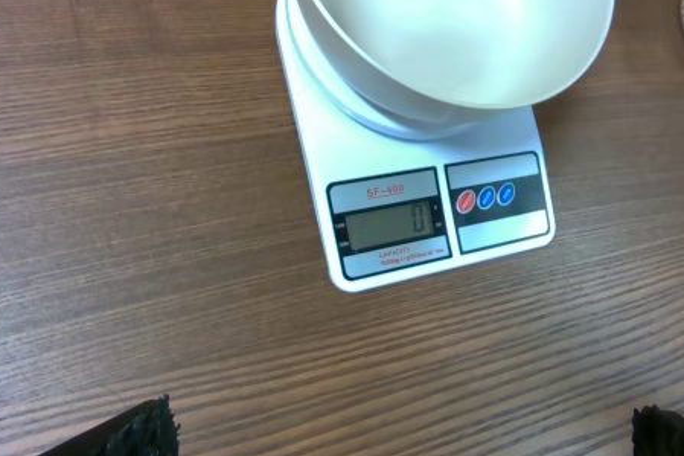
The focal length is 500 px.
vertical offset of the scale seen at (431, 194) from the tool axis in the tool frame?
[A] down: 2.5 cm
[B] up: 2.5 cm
A
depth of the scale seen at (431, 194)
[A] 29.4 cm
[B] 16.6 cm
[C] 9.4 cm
A
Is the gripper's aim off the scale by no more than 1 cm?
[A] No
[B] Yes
A
